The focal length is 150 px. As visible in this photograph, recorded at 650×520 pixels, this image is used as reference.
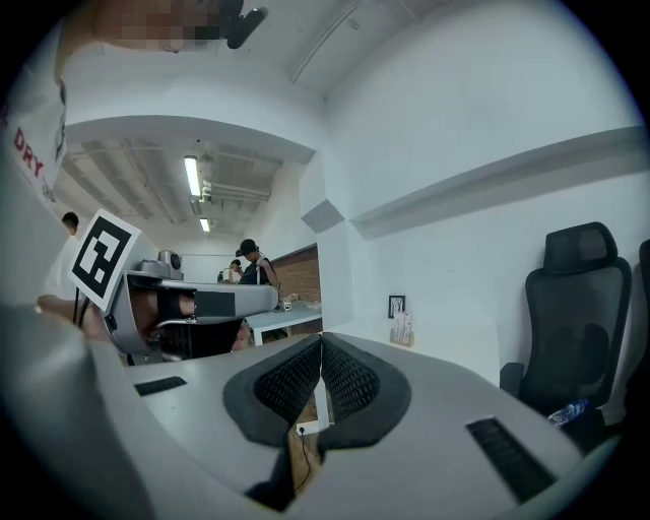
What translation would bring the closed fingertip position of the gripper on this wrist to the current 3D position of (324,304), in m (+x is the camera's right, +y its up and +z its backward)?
(0.019, -0.342, -1.195)

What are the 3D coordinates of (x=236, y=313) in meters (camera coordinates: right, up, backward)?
(-0.073, -0.046, -0.116)

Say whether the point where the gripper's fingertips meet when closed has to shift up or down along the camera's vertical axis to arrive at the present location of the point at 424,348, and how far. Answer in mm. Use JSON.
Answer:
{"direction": "down", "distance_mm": 322}

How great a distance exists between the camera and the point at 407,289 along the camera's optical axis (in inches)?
35.28

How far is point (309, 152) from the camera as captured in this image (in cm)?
117.3

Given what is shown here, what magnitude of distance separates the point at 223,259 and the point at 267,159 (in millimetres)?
3766

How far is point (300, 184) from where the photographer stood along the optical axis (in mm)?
1377

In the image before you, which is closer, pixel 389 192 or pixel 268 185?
pixel 389 192

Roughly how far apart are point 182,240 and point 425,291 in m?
6.142

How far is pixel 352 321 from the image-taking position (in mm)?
964

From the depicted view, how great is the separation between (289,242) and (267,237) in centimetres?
108.1

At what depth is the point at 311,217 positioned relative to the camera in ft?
4.193

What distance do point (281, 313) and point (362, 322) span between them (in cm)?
84.0

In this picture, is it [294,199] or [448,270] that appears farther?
[294,199]

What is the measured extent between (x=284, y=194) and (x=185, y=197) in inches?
115.37

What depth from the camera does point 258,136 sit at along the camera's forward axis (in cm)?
93.3

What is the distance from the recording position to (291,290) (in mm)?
2306

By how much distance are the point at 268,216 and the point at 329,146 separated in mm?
2097

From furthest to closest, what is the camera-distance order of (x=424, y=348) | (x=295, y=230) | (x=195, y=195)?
(x=195, y=195), (x=295, y=230), (x=424, y=348)

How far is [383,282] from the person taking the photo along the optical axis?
104.9 centimetres

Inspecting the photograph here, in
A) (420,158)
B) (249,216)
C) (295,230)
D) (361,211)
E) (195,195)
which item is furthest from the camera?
(249,216)

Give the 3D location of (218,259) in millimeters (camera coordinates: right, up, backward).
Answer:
(-3482, -28, -4576)

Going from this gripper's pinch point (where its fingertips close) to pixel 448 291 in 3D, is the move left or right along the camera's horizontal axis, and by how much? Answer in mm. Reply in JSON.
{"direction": "right", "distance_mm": 691}

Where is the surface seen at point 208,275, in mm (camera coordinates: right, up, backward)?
(-3723, -557, -4327)

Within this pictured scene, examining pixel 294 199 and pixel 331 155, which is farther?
pixel 294 199

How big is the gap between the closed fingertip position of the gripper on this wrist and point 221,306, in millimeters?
75

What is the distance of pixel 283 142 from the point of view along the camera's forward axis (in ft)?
3.395
